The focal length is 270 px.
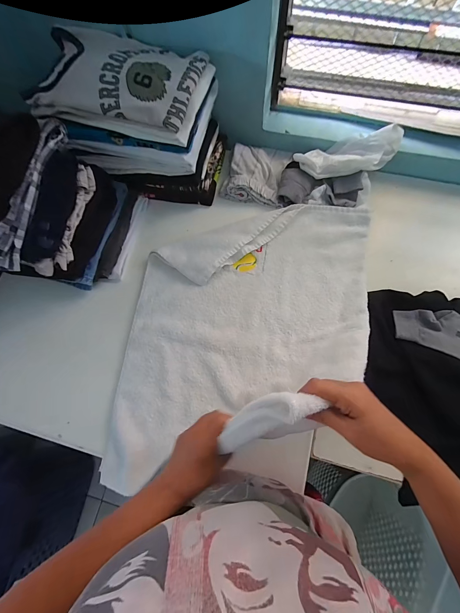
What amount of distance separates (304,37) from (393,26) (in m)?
0.172

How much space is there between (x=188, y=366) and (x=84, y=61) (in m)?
0.613

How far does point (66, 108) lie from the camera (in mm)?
511

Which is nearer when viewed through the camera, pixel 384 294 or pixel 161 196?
pixel 384 294

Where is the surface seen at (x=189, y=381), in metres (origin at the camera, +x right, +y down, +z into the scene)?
(-0.084, 0.153, 0.549)

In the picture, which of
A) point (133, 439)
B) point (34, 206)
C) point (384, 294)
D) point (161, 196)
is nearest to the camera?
point (34, 206)

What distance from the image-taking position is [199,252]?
1.995ft

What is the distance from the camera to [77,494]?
1.017 m

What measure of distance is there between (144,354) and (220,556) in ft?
1.340

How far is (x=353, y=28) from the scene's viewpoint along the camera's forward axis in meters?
0.545

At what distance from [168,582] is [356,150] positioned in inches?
30.62

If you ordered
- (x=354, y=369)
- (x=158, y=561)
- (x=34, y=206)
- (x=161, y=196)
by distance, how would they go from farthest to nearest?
(x=161, y=196) > (x=34, y=206) > (x=354, y=369) > (x=158, y=561)

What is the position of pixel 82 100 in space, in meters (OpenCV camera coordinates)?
(-0.276, -0.383, 0.499)

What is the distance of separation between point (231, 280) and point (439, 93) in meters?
0.643

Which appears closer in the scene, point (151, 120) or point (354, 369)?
point (354, 369)

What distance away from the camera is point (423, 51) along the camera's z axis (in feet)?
1.817

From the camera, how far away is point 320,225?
62.8 cm

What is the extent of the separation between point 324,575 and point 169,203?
2.331 ft

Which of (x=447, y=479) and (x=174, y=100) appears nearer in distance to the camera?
(x=447, y=479)

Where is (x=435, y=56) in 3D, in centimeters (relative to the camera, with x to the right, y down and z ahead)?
(42.9, -52.2, 55.9)

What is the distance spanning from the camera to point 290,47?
603 mm

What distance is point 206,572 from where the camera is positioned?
197 millimetres

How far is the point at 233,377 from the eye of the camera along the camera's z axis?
21.37 inches
